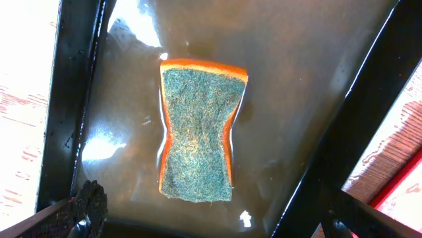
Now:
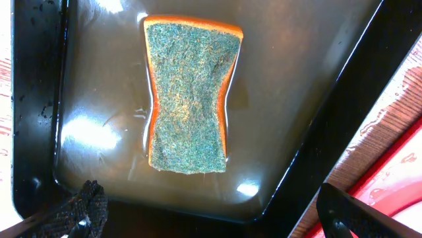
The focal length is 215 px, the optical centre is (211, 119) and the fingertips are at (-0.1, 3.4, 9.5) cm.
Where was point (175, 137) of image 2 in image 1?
[184, 167]
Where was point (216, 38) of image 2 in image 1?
[224, 82]
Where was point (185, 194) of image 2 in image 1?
[192, 221]
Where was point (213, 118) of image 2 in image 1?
[219, 149]
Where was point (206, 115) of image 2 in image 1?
[213, 147]
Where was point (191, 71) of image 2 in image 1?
[201, 110]
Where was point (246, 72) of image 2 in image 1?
[252, 104]
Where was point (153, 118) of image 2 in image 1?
[166, 148]
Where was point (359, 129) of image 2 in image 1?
[361, 159]
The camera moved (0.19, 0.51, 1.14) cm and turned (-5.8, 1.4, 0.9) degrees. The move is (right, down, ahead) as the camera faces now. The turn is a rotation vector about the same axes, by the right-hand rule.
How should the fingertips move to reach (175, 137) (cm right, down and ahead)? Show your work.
In image 1: (184, 167)
Lens distortion: small
Corrected for the turn = (184, 167) rotated by (5.8, -1.4, -0.9) degrees = (180, 145)
Parallax in y = 145 - 137 = 8 px, too small to triangulate
Depth by eye ≈ 13.1 cm
Right of the camera = (x - centre x) · depth / focal length = (175 - 211) · 13.1 / 215 = -2.2 cm
Down from the camera = (y - centre y) · depth / focal length = (137 - 119) · 13.1 / 215 = 1.1 cm
Offset = (right, down, depth) - fingertips = (-2.2, 1.1, 13.1) - (-0.1, 3.4, 9.5) = (-2.1, -2.3, 3.6) cm
Would the fingertips close on that exact spot? no
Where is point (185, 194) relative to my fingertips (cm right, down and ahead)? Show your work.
In image 1: (192, 221)
Lens distortion: small
Corrected for the turn = (192, 221) rotated by (5.8, -1.4, -0.9) degrees = (189, 196)
Parallax in x = 189 - 185 = 4 px, too small to triangulate
Depth by eye ≈ 18.2 cm
Right of the camera = (x - centre x) · depth / focal length = (185 - 211) · 18.2 / 215 = -2.2 cm
Down from the camera = (y - centre y) · depth / focal length = (194 - 119) · 18.2 / 215 = 6.3 cm
Offset = (right, down, depth) - fingertips = (-2.2, 6.3, 18.2) - (-0.1, 3.4, 9.5) = (-2.1, 2.9, 8.7) cm
Would the fingertips close on that exact spot? no
